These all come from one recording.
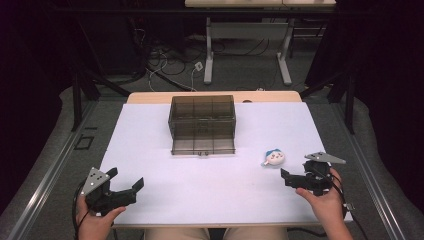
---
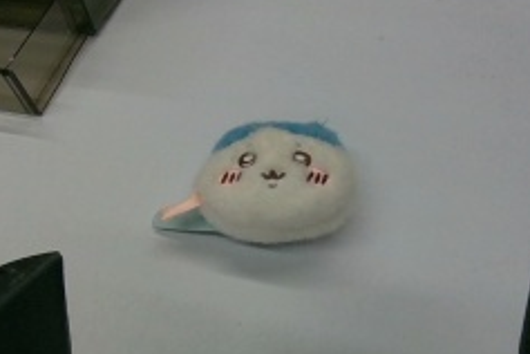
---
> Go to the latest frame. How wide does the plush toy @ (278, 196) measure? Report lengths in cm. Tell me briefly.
Probably around 6.2 centimetres.
